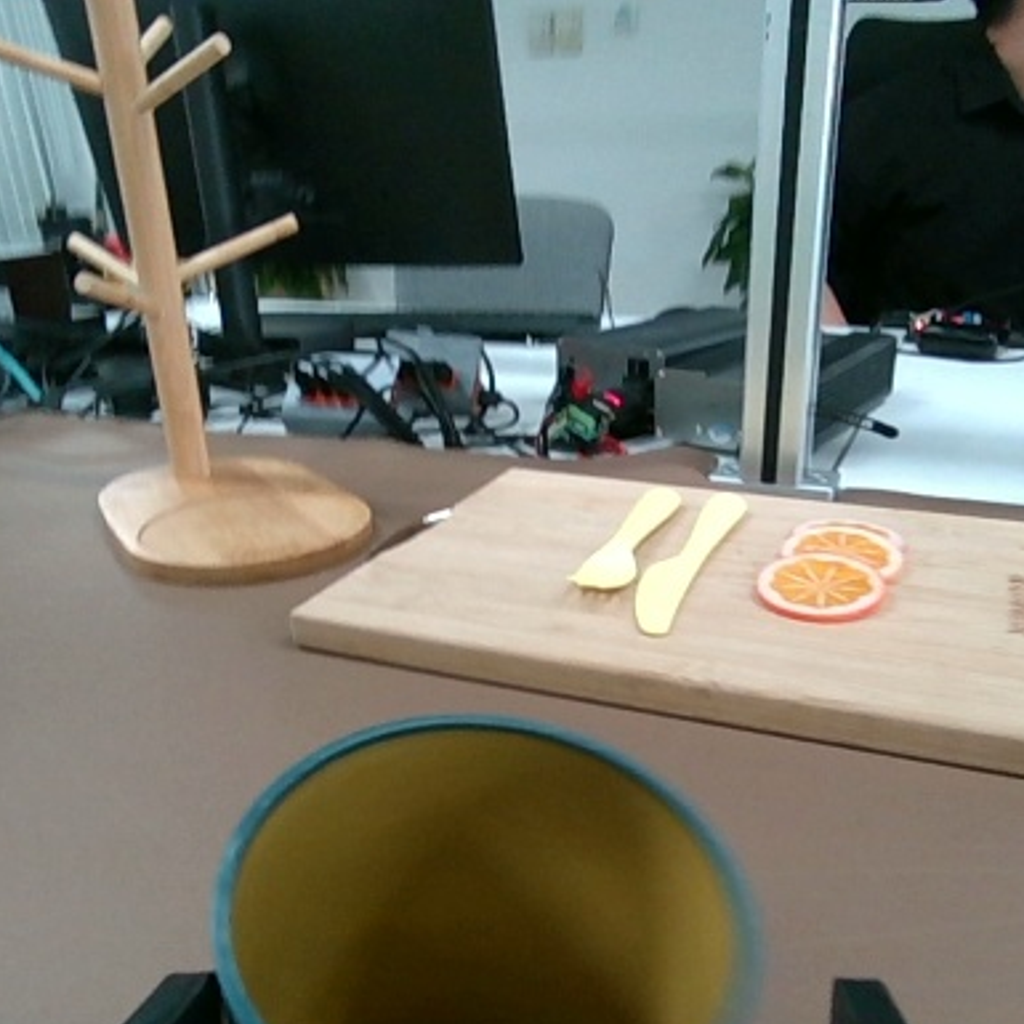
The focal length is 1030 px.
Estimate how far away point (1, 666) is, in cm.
45.2
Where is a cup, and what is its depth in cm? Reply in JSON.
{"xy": [490, 905], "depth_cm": 20.5}
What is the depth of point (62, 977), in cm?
28.1
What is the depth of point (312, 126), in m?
0.972
